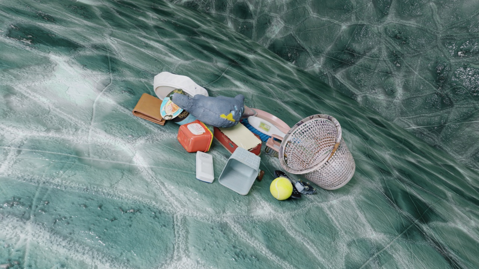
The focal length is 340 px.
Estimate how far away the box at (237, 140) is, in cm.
113.1
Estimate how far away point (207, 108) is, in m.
1.02
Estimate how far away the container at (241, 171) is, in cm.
97.8
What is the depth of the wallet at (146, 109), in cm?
113.1
